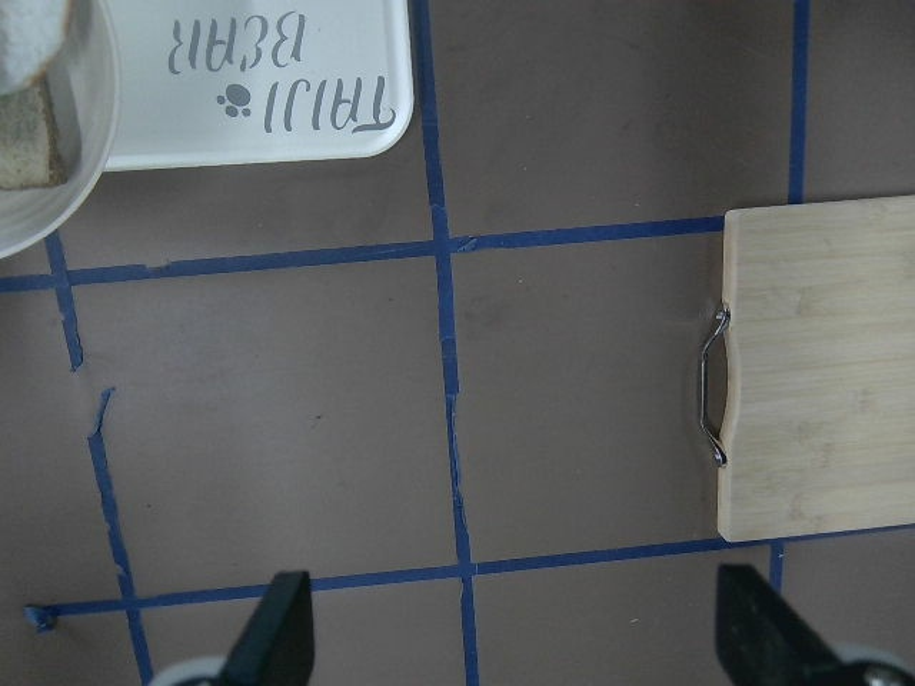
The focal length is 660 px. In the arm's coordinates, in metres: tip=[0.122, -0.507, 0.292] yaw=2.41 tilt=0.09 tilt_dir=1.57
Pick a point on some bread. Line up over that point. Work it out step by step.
Bread: at (30, 157)
Where the gripper would land: (453, 353)
Gap right in the image ~ -0.222 m
Gap up in the image ~ 0.125 m
Image right, in the arm's axes = (cos(yaw), sin(yaw)) = (cos(2.41), sin(2.41)) = (-0.744, 0.668)
Image up, in the arm's axes = (-sin(yaw), cos(yaw)) = (-0.668, -0.744)
Move = gap right * image right + gap up * image up = -0.222 * (-0.744, 0.668) + 0.125 * (-0.668, -0.744) = (0.082, -0.241) m
Goal = tip + move = (0.122, -0.507) + (0.082, -0.241) = (0.204, -0.748) m
Length of the move = sqrt(0.082**2 + (-0.241)**2) = 0.255 m
Lined up before the move (within 0.02 m)? 0.255 >= 0.02, so no
